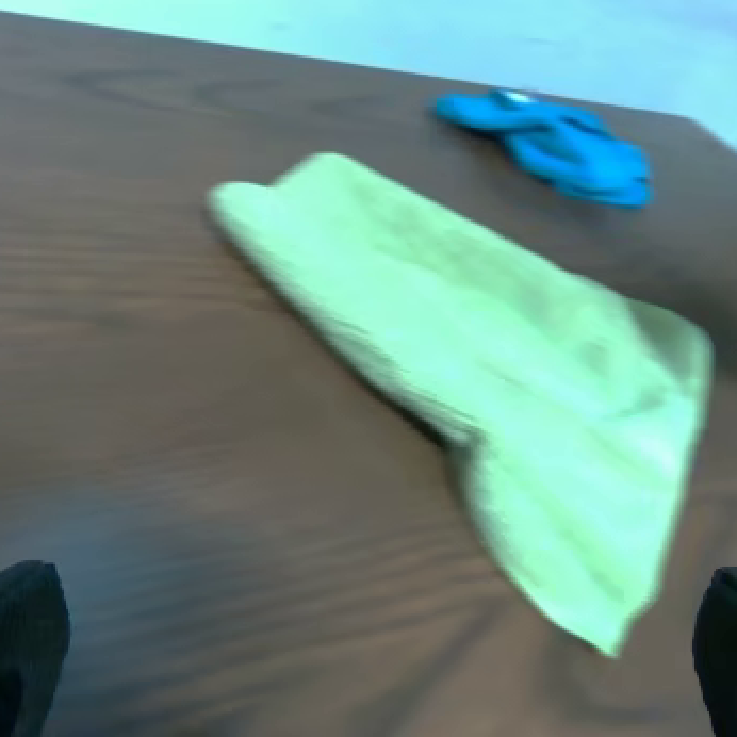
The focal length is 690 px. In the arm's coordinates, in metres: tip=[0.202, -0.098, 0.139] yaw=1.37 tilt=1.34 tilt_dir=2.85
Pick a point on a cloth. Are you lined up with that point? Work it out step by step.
Cloth: at (518, 405)
Where the gripper would land, going straight down: below the picture
Offset right in the picture ≈ 0.134 m
Offset up in the picture ≈ 0.217 m
Picture right, in the arm's axes = (cos(yaw), sin(yaw)) = (cos(1.37), sin(1.37)) = (0.199, 0.980)
Picture up, in the arm's axes = (-sin(yaw), cos(yaw)) = (-0.980, 0.199)
Move = offset right × picture right + offset up × picture up = 0.134 × (0.199, 0.980) + 0.217 × (-0.980, 0.199) = (-0.186, 0.175) m
New position = tip + move = (0.202, -0.098) + (-0.186, 0.175) = (0.016, 0.077) m
Distance to move = √((-0.186)² + 0.175²) = 0.255 m
Lined up (within 0.02 m)? 0.255 ≥ 0.02, so no
